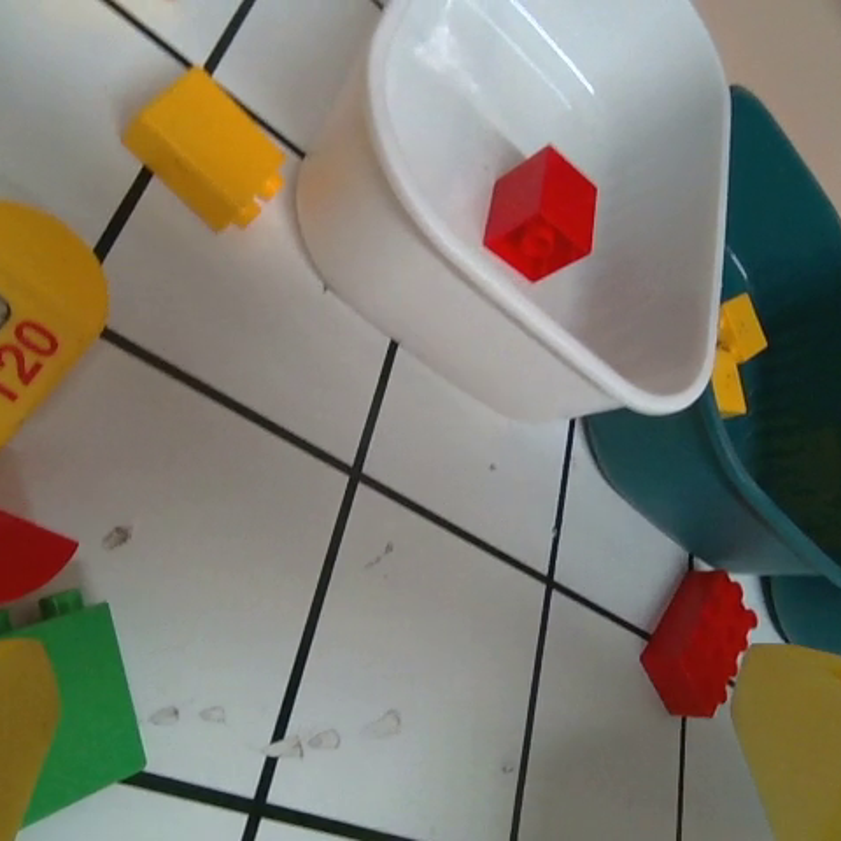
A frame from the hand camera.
Distance from the end of the fingers to the yellow brick at [740, 328], please.
A. 33.6 cm B. 60.5 cm
-> A
fingertips to the plain yellow block at [198, 141] under 30 cm?
A. No B. Yes
-> B
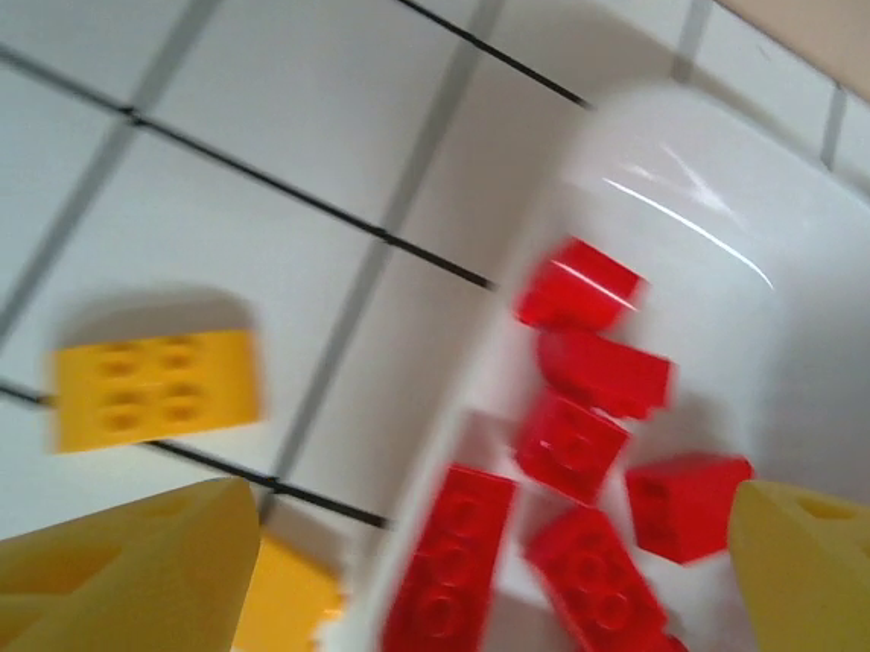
Distance from the end of the fingers to the small red lego at [569, 446], please.
A. 20.7 cm B. 13.0 cm C. 32.9 cm D. 8.2 cm
-> B
fingertips to the yellow brick at [146, 389] under 8 cm?
A. No B. Yes
-> A
